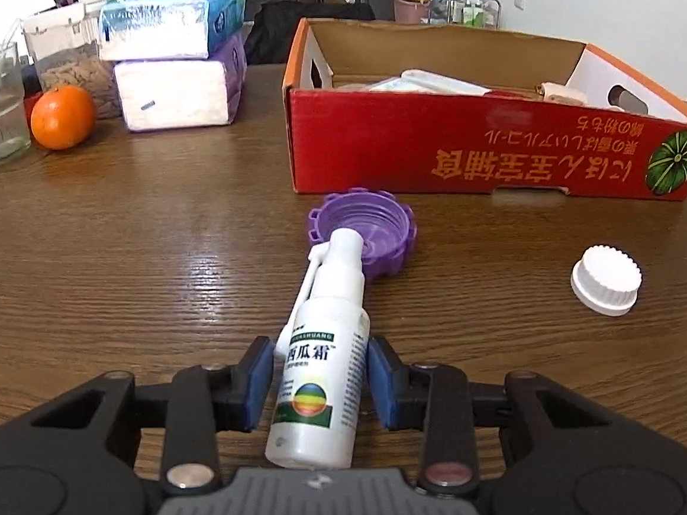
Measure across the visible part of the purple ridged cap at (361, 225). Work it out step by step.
True size ≈ 5.1 cm
Edges: (323, 202), (408, 254)
Apparent size = sqrt((408 - 323)^2 + (254 - 202)^2) = 100 px
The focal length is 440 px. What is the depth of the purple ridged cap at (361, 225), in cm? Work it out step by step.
Depth = focal length * true size / apparent size = 440 * 5.1 / 100 = 22.4 cm
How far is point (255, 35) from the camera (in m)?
1.51
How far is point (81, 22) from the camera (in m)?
0.32
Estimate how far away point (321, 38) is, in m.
0.41
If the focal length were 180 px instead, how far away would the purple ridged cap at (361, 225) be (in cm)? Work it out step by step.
Depth = focal length * true size / apparent size = 180 * 5.1 / 100 = 9.2 cm
